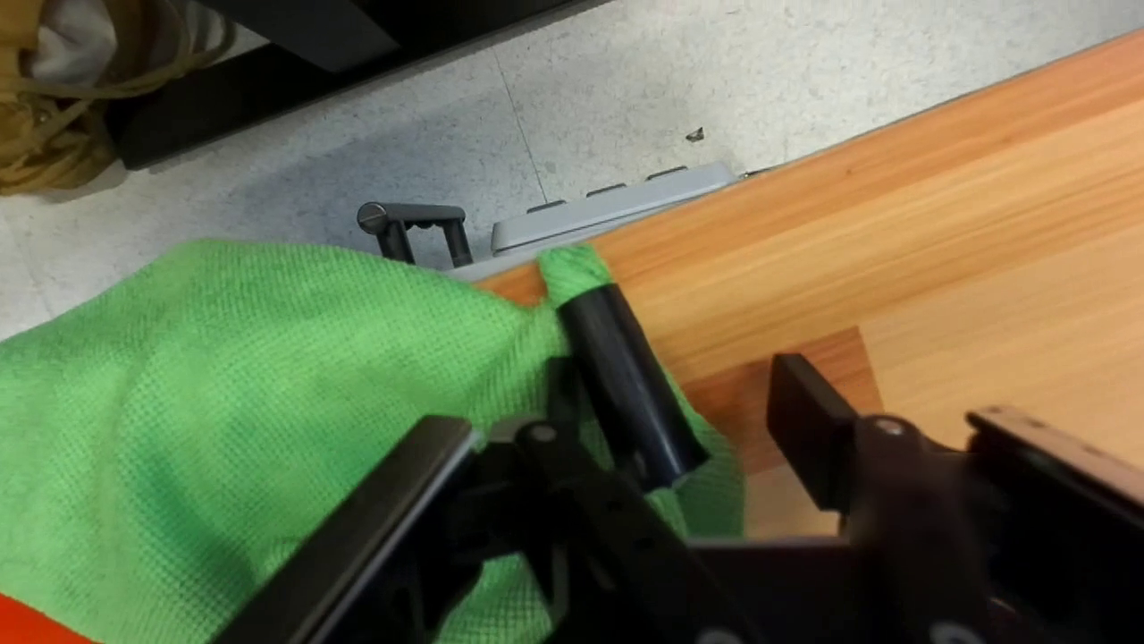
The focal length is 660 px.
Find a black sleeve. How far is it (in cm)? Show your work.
Location: (629, 385)
Opposite edges: (576, 297), (674, 483)
Apparent span = √((674 − 576)² + (483 − 297)²) = 210 px
True span ≈ 5.4 cm
Depth = focal length × true span / apparent span = 660 × 5.4 / 210 = 17.0 cm
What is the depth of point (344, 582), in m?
0.085
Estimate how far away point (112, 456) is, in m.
0.179
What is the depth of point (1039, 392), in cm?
18.3
